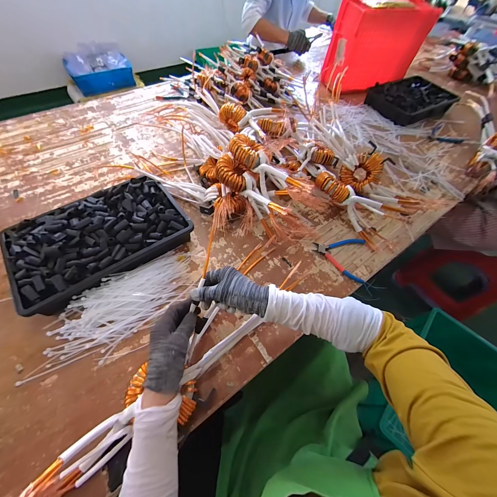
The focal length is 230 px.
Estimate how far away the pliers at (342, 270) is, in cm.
59.2
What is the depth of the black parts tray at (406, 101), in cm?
103.4
